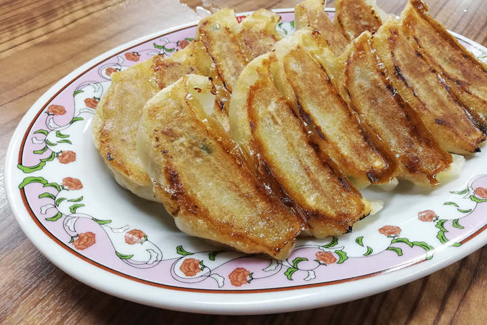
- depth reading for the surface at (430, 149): 25.7 cm
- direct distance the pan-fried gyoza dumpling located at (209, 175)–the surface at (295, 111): 5.1 cm
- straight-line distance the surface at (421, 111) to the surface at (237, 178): 9.8 cm
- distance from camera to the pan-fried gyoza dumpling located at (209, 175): 22.0 cm
